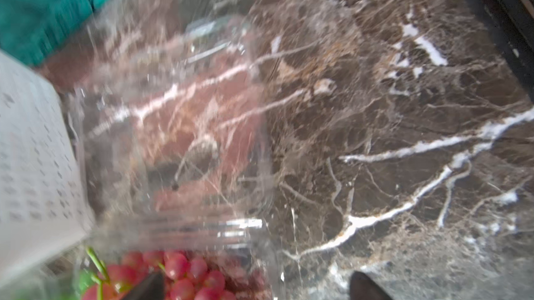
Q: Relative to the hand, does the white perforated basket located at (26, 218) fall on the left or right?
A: left
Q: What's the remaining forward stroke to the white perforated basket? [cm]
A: roughly 6.9 centimetres
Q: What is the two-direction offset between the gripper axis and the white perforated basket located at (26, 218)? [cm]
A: left 18.9 centimetres, then down 2.5 centimetres
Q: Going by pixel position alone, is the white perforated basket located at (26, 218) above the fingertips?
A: yes
